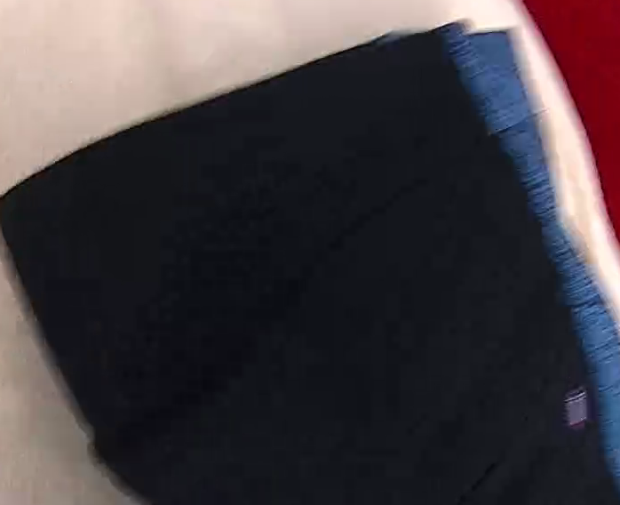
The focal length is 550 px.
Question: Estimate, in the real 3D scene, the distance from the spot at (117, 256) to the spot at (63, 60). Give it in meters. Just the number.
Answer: 0.064

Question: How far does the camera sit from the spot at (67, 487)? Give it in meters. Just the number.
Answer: 0.117

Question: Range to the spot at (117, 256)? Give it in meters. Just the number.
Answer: 0.114

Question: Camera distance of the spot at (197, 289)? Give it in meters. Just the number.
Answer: 0.121

